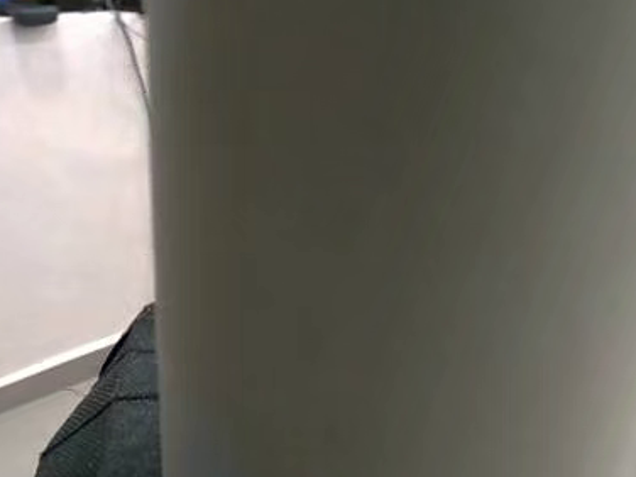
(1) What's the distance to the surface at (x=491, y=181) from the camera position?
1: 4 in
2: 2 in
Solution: 2
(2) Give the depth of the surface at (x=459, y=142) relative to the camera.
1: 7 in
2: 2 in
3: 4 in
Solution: 2
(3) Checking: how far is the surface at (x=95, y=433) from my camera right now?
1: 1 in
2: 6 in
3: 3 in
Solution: 3
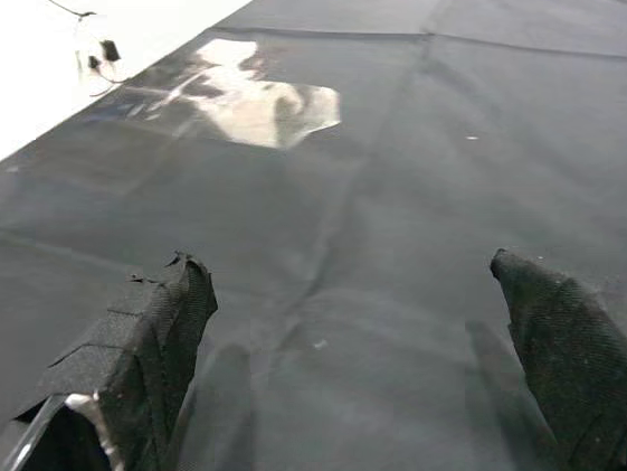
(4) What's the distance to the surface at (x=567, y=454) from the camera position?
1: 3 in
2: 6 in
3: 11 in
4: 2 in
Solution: 1
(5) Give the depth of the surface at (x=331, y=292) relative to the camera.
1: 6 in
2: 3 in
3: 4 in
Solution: 1
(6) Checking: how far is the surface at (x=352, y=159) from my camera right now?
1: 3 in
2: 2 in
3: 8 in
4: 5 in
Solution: 3
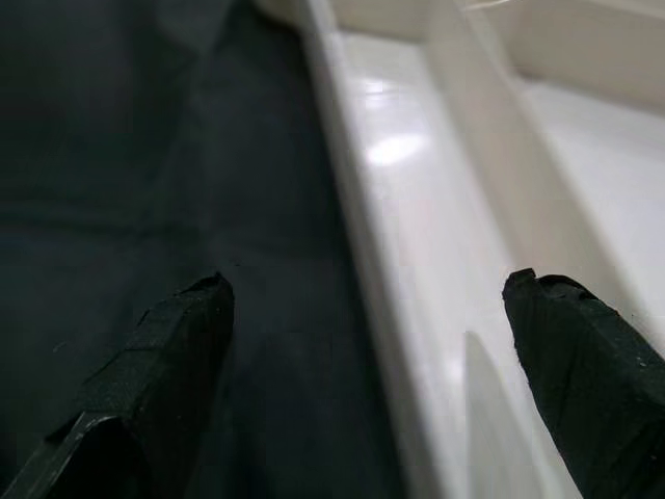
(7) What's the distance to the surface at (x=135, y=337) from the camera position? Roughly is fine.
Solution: 3 in
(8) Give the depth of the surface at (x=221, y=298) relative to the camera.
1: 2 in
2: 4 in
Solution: 2
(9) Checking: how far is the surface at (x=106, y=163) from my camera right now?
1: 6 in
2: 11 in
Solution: 1
